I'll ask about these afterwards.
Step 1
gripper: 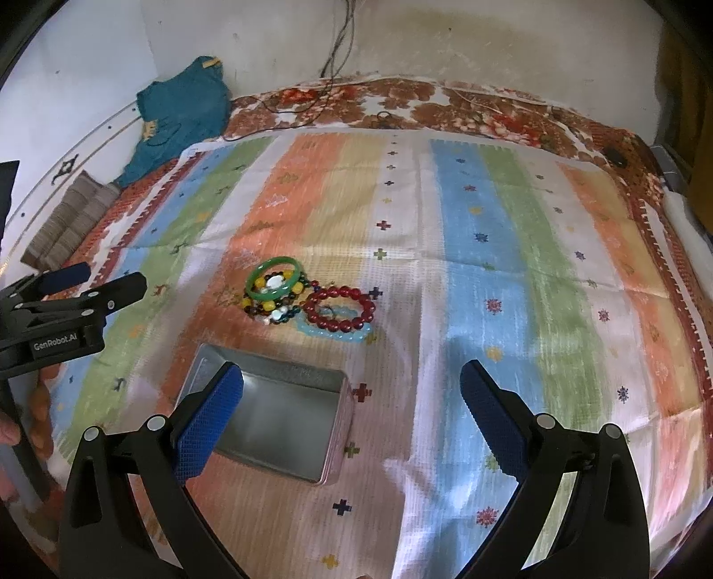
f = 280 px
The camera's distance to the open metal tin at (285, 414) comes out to 240 mm.
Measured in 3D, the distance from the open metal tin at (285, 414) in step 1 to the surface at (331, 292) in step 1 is 147 mm.
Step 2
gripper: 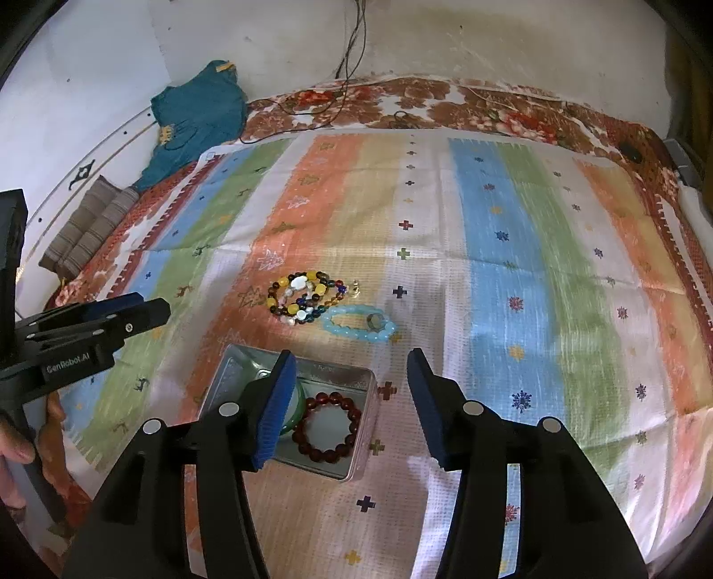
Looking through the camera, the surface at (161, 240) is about 477 mm away.
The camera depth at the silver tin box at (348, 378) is 232 mm.
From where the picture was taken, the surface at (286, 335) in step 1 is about 299 mm away.
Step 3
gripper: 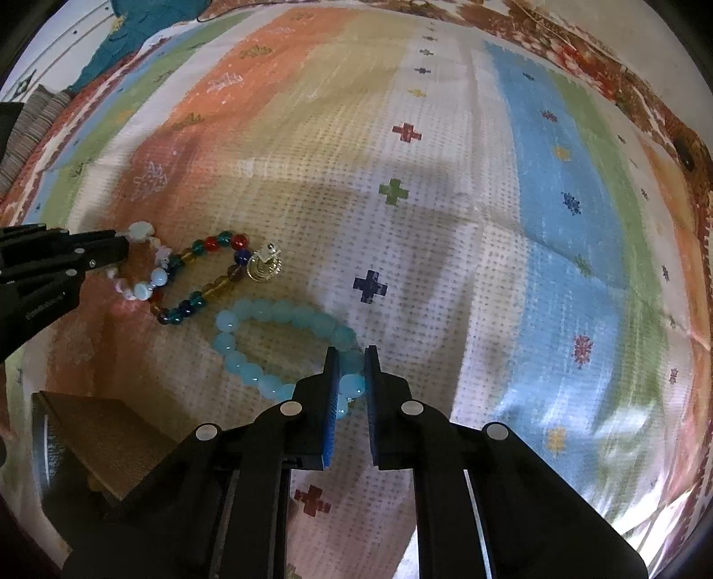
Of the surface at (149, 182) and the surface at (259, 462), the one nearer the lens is the surface at (259, 462).
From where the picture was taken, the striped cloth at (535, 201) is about 155 mm away.
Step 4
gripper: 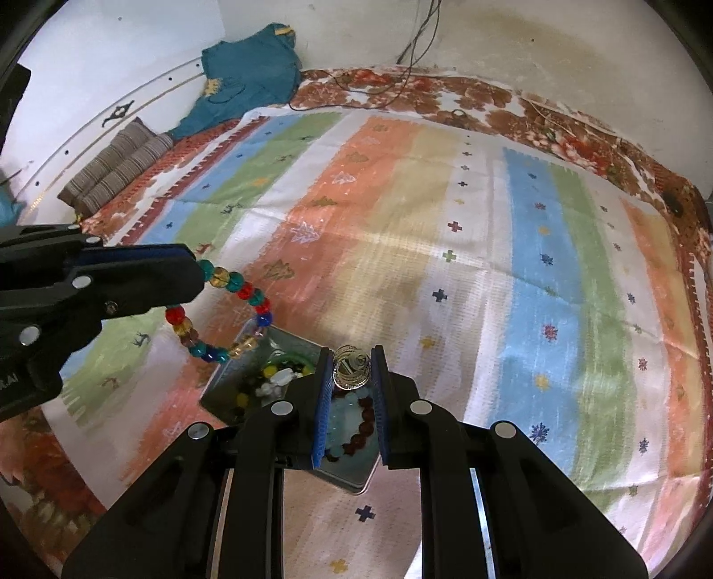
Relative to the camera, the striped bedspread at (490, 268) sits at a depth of 305 mm.
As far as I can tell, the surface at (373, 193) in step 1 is 429 mm from the camera.
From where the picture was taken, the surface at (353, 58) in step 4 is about 722 mm away.
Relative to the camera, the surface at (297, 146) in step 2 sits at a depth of 590 mm.
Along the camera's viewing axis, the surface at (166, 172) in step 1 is 616 mm out.
